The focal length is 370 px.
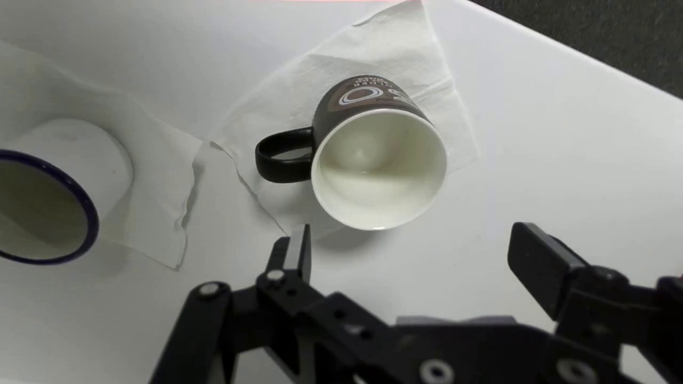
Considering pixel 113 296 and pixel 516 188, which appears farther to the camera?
pixel 113 296

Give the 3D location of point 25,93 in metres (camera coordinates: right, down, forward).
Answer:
(-0.240, -0.076, 0.282)

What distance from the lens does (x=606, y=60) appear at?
1.18 m

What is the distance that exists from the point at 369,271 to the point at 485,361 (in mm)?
327

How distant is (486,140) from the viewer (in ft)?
1.08

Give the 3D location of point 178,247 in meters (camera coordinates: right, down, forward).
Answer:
(-0.156, 0.056, 0.362)

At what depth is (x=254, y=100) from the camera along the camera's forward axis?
0.29m

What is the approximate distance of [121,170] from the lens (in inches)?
11.68

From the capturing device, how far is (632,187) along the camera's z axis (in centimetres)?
36.5

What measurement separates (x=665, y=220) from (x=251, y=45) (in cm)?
45.5

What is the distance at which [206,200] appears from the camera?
1.120 ft

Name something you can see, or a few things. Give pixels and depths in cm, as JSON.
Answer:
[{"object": "mug", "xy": [368, 99], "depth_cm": 23.2}, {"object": "white counter", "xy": [534, 186], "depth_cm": 35.8}, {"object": "cup", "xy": [80, 155], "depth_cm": 26.0}]

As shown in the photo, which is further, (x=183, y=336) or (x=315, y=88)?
(x=315, y=88)

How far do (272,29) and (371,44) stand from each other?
7.5 cm

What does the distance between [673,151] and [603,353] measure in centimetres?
38.4

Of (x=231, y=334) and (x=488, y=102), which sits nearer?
(x=231, y=334)

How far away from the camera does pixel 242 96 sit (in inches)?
11.57

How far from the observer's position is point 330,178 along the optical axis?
289 millimetres
